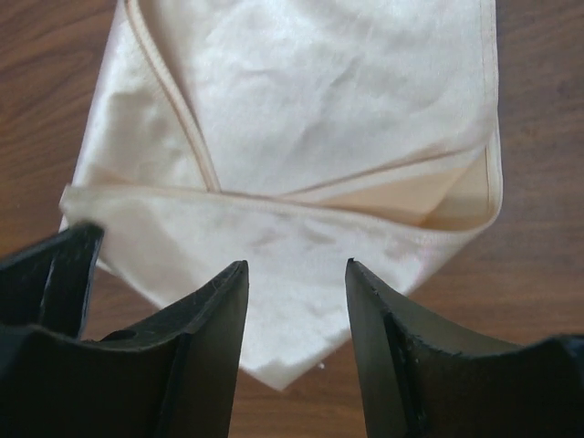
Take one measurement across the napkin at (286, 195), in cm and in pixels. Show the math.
Actual size: about 28.7 cm
Endpoints: (62, 195), (502, 195)
Size in the image = 502 - 62 = 440 px
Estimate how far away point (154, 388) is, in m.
0.055
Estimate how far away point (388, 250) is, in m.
0.230
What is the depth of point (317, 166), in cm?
22.8
